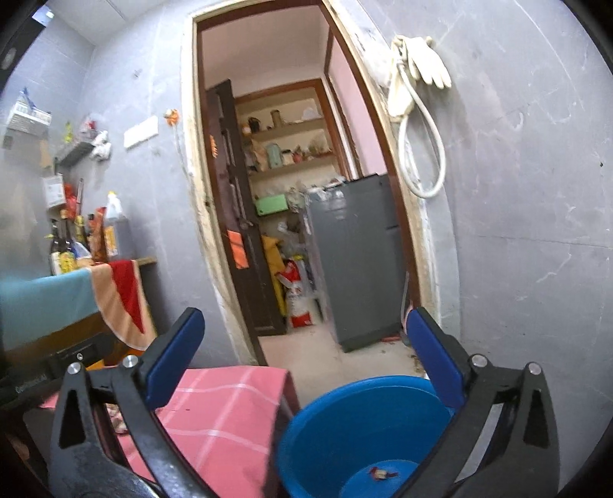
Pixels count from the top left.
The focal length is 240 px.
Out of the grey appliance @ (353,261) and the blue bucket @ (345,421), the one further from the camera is the grey appliance.
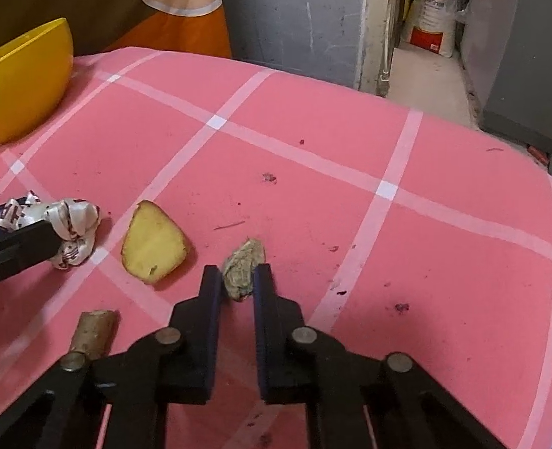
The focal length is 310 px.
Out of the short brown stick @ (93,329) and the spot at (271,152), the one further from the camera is the spot at (271,152).
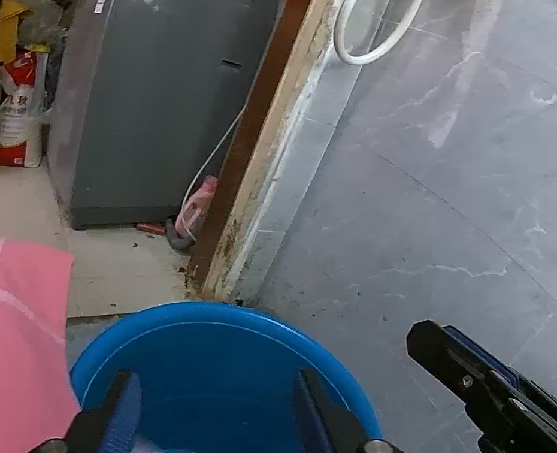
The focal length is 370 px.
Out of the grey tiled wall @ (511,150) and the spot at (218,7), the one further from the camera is the spot at (218,7).
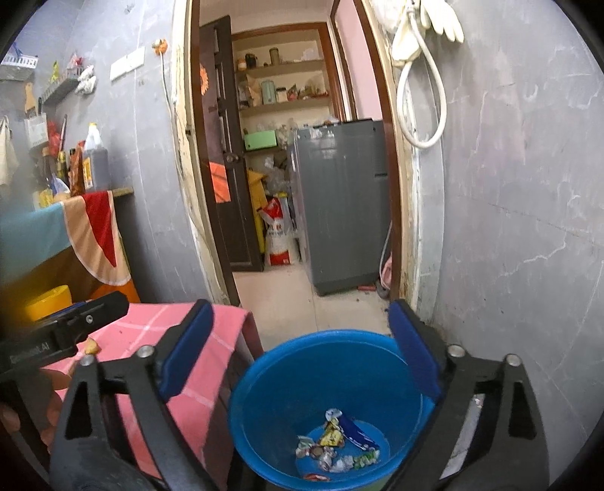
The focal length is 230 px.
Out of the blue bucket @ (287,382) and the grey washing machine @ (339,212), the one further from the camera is the grey washing machine.
